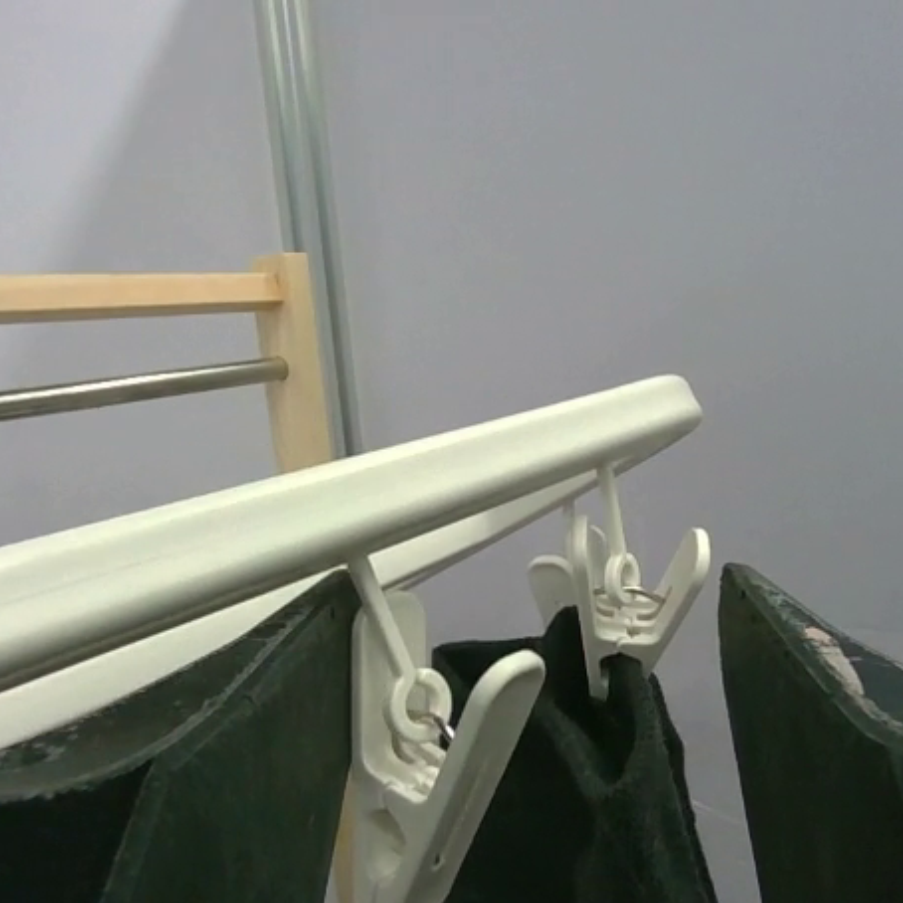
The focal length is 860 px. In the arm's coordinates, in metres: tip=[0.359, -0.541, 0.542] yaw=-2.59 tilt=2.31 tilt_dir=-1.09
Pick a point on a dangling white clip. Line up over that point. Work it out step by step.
Dangling white clip: at (424, 786)
Going straight down, the gripper lands at: (541, 587)
Offset right in the picture ≈ -0.021 m
Offset up in the picture ≈ -0.014 m
Picture right, in the arm's axes = (cos(yaw), sin(yaw)) = (cos(-2.59), sin(-2.59)) = (-0.852, -0.524)
Picture up, in the arm's axes = (-sin(yaw), cos(yaw)) = (0.524, -0.852)
Move = offset right × picture right + offset up × picture up = -0.021 × (-0.852, -0.524) + (-0.014) × (0.524, -0.852) = (0.011, 0.023) m
New position = tip + move = (0.359, -0.541) + (0.011, 0.023) = (0.370, -0.518) m
Distance to move = √(0.011² + 0.023²) = 0.025 m
Lined up before the move (within 0.02 m)? 0.025 ≥ 0.02, so no
